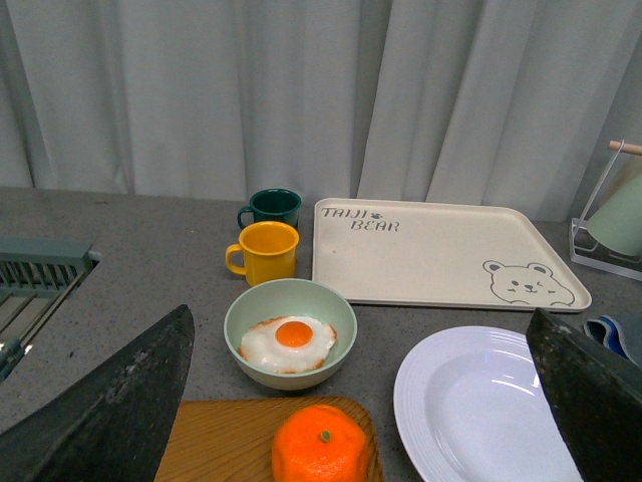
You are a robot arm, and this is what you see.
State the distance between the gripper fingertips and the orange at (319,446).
Roughly 22.2 cm.
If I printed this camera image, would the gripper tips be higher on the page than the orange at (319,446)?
Yes.
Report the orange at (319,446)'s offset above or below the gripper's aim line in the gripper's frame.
Down: 19.9 cm.
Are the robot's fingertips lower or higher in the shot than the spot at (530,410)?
Higher.
